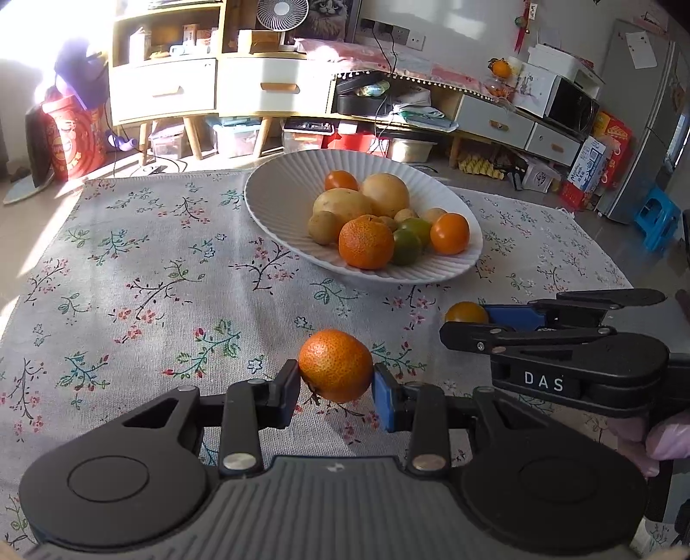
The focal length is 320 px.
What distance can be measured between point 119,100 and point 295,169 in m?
0.953

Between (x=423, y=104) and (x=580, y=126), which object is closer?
(x=423, y=104)

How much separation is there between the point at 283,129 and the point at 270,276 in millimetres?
1006

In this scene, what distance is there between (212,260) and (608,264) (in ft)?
1.840

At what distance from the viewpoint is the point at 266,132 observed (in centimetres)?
103.5

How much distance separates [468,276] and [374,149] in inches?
41.25

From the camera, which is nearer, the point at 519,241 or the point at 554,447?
the point at 554,447

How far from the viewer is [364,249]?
19.7 centimetres

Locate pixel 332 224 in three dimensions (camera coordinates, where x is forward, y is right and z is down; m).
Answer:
(0.236, -0.002, -0.053)

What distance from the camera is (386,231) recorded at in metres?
0.203

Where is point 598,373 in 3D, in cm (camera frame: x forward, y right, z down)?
(8.9, 10.1, 3.0)

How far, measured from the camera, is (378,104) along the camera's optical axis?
1.003 metres

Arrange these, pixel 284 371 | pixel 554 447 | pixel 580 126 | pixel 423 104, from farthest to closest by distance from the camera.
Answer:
pixel 580 126
pixel 423 104
pixel 284 371
pixel 554 447

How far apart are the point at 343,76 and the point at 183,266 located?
100.5cm

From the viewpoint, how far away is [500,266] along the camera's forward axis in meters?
0.301

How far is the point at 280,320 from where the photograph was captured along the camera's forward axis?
206 millimetres

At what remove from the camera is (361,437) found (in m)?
0.160

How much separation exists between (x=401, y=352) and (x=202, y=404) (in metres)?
0.147

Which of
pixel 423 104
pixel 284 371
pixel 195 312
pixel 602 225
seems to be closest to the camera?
pixel 284 371

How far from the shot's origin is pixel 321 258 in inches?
8.01

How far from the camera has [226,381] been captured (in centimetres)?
16.9

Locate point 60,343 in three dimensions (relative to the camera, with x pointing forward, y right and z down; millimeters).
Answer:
(154, -183, 32)

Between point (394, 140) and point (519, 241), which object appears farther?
point (394, 140)
